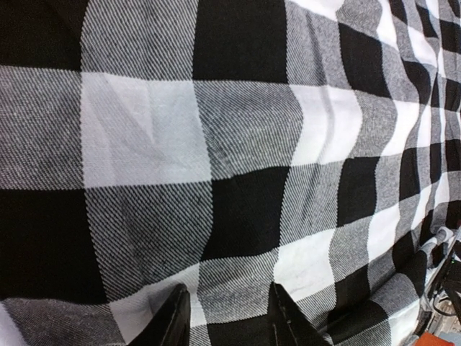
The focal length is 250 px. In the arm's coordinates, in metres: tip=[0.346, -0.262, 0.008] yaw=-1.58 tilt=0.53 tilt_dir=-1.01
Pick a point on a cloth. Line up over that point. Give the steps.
Cloth: pixel (226, 148)
Spot straight below the gripper: (226, 290)
Error right in the image ≈ 0.001 m
Error up in the image ≈ 0.059 m
Image right, in the arm's axes = (cos(yaw), sin(yaw)) = (cos(-1.58), sin(-1.58)) = (-0.009, -1.000)
Image up, in the arm's axes = (-sin(yaw), cos(yaw)) = (1.000, -0.009)
Move = error right × image right + error up × image up = 0.001 × (-0.009, -1.000) + 0.059 × (1.000, -0.009) = (0.059, -0.002) m
New position = tip + move = (0.346, -0.262) + (0.059, -0.002) = (0.405, -0.264) m
Distance to move = √(0.059² + (-0.002)²) = 0.059 m
Lined up before moving (within 0.02 m)? 0.059 ≥ 0.02, so no
